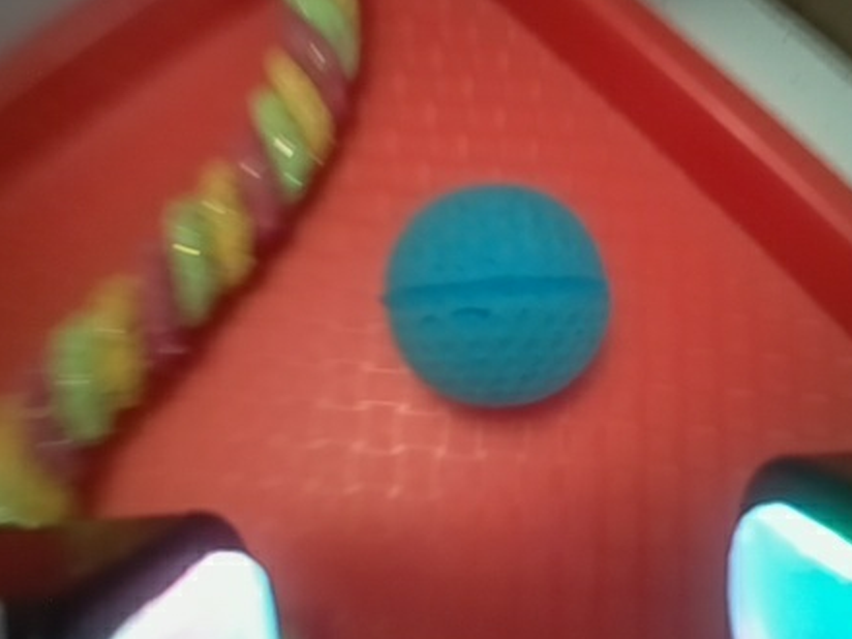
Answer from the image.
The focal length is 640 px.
how wide would u say the blue ball at (496, 295) is
In m, please.
about 0.038 m
Camera distance of the blue ball at (496, 295)? In m, please.
about 0.100 m
